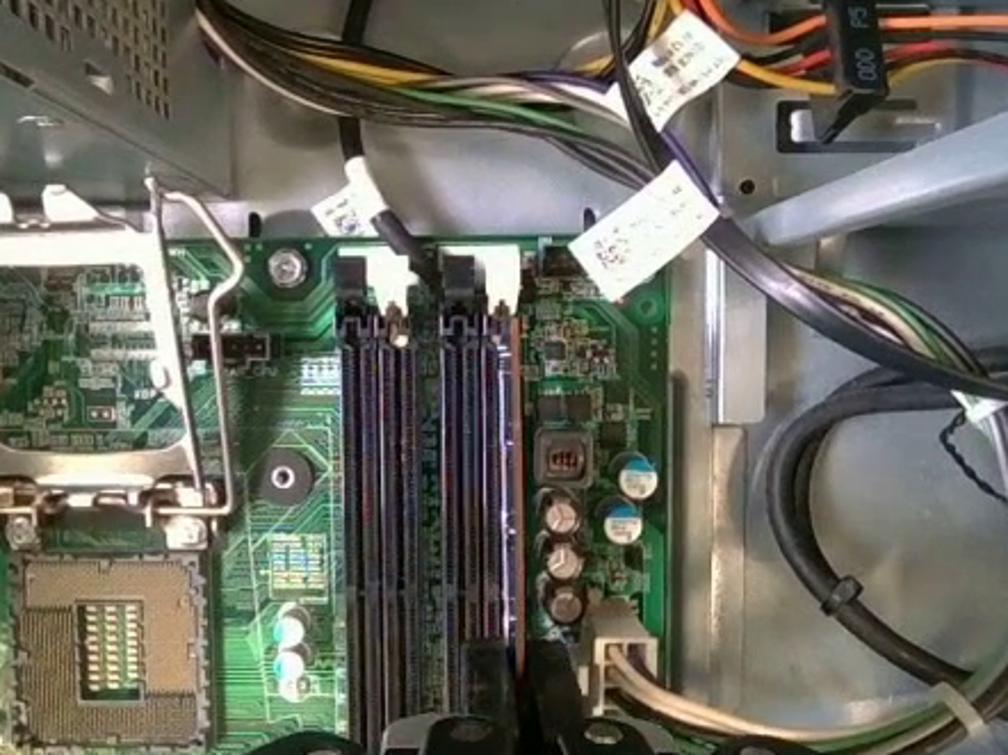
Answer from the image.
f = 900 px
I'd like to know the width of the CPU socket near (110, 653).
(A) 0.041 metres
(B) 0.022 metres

(A)

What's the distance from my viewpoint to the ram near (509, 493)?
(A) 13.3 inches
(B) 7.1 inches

(B)

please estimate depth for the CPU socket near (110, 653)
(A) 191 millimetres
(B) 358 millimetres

(A)

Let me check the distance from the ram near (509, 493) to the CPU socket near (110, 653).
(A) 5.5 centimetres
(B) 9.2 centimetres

(B)

